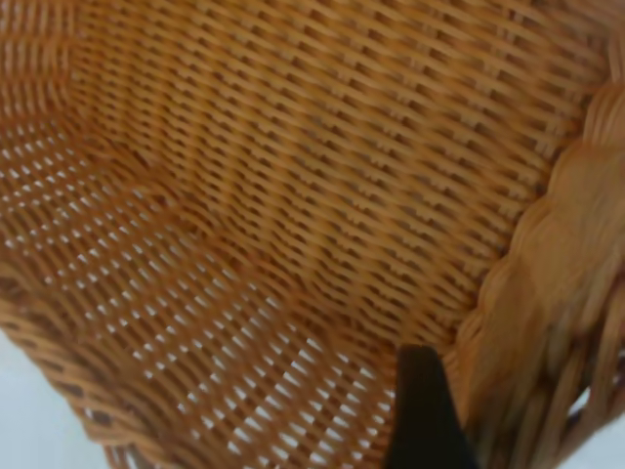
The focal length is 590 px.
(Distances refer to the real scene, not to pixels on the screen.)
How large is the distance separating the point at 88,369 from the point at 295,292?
0.080 meters

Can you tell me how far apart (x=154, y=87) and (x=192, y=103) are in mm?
22

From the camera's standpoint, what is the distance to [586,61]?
0.548ft

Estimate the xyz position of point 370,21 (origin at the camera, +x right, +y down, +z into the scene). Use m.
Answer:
(0.021, -0.073, 0.199)

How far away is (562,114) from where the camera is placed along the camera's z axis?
0.173m

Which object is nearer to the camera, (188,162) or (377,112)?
(377,112)

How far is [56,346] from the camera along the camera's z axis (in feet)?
0.652

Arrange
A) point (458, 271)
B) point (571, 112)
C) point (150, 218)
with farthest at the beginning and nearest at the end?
point (150, 218) → point (458, 271) → point (571, 112)

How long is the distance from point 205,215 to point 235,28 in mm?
77

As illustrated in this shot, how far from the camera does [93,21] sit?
0.265m

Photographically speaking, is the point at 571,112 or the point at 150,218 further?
the point at 150,218

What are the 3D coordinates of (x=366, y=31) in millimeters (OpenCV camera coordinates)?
(20, -70, 201)

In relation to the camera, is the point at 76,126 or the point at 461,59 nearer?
the point at 461,59

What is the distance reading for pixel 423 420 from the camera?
94mm

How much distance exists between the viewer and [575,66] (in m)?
0.169

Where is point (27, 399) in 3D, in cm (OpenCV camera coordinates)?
(-17.8, 10.2, 38.3)

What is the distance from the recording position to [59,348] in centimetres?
19.8

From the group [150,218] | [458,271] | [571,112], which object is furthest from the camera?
[150,218]

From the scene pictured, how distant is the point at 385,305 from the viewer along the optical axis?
21.4cm

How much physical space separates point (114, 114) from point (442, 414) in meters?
0.226

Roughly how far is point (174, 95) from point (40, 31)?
71 mm

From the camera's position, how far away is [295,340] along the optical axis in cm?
22.3

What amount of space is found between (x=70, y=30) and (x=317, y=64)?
0.421 feet
